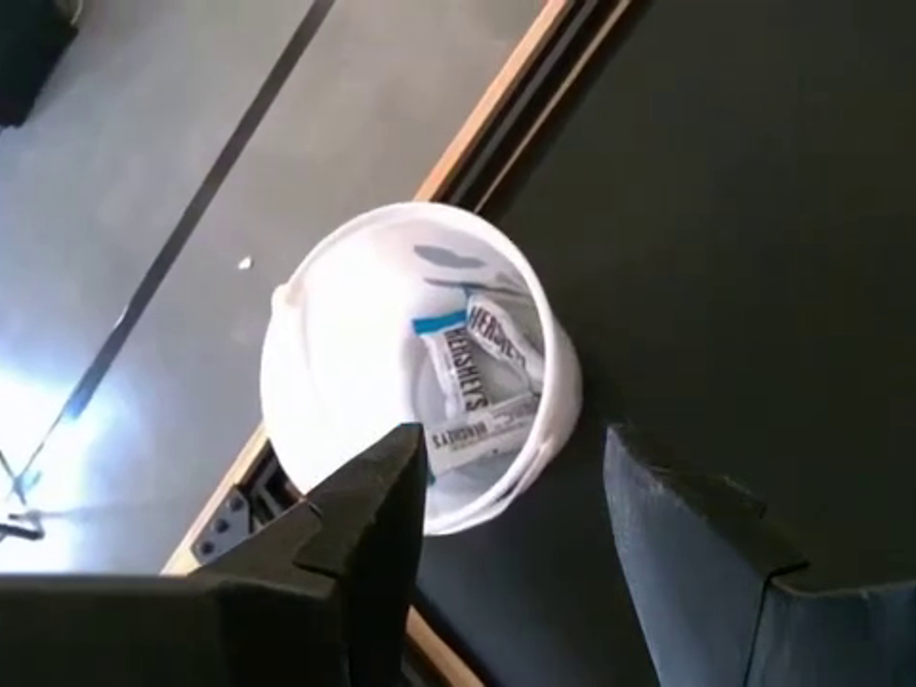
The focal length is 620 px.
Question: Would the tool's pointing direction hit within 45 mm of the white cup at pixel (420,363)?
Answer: No.

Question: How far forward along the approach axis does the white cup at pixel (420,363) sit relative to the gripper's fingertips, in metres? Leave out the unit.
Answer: 0.255

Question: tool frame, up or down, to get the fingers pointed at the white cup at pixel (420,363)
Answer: down

